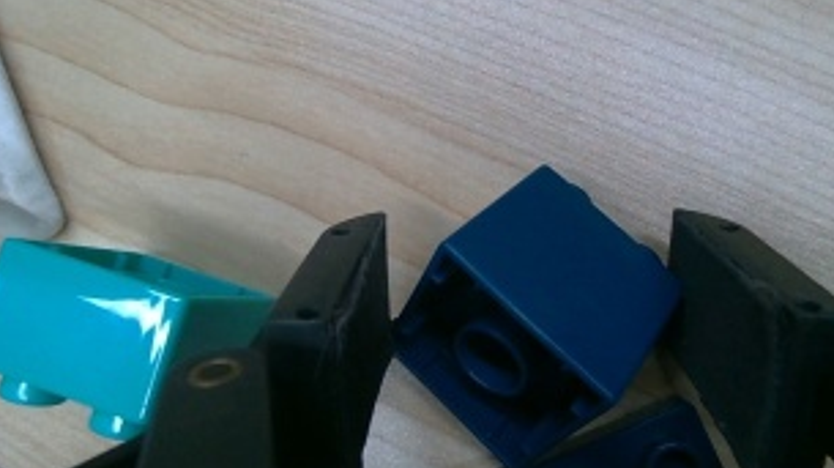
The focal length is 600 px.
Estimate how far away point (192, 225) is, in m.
0.119
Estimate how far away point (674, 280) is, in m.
0.088
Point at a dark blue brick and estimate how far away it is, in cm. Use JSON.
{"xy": [540, 310], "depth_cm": 7.7}
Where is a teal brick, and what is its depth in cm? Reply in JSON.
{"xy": [88, 329], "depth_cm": 8.4}
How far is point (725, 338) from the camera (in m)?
0.075
